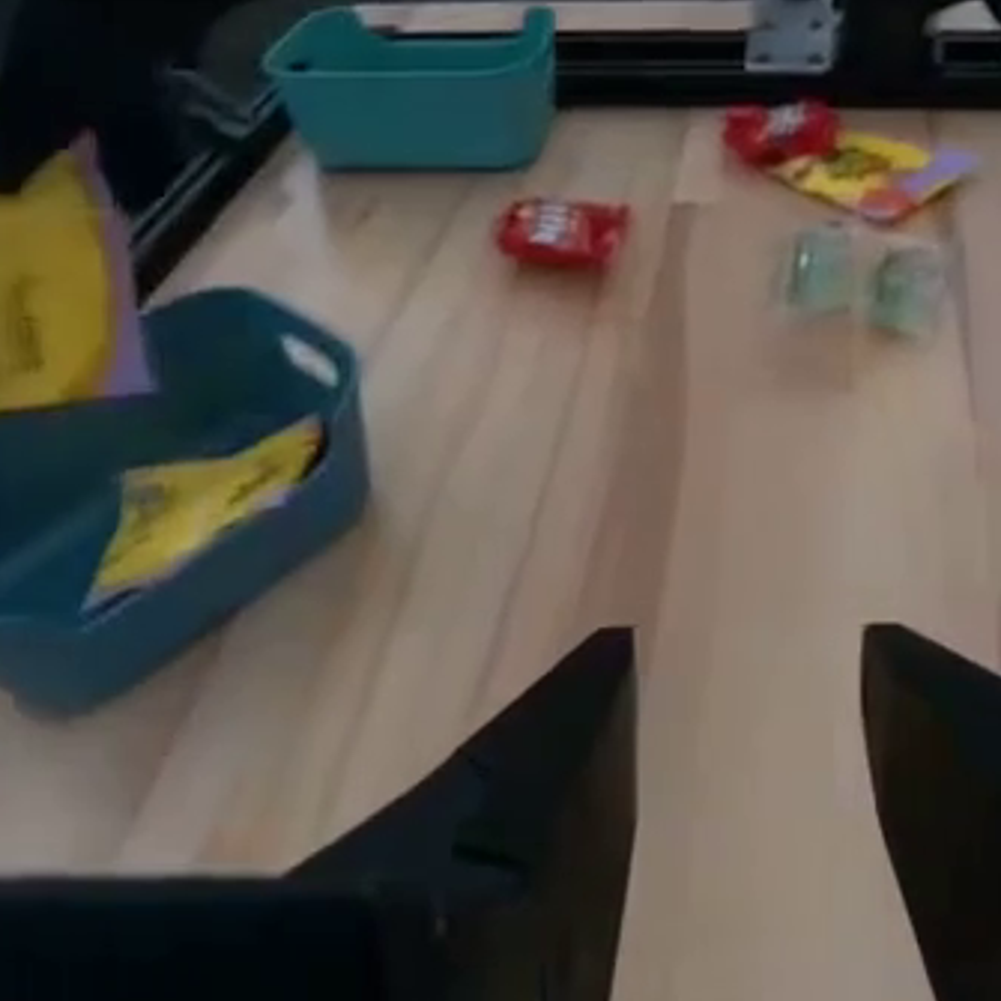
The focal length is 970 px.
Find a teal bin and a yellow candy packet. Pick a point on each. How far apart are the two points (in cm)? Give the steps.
Teal bin: at (413, 103), depth ≈ 52.1 cm
Yellow candy packet: at (876, 177), depth ≈ 50.7 cm
Gap across the image ≈ 25.1 cm
Depth gap = 52.1 − 50.7 = 1.4 cm
Distance = √(gap across the image² + depth gap²) = √(25.1² + 1.4²) = 25.1 cm
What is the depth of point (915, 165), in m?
0.52
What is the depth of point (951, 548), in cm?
33.5
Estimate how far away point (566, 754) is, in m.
0.07
